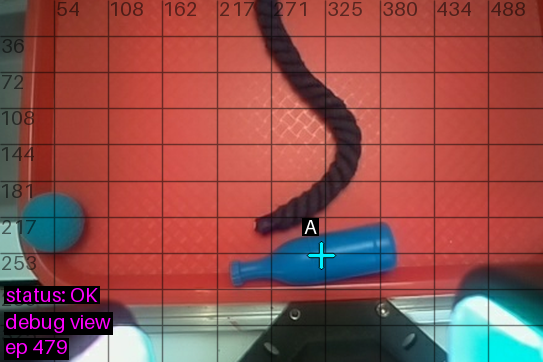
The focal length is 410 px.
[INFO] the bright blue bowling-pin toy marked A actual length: 11.1 cm.
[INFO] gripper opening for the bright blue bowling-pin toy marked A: 3.2 cm.
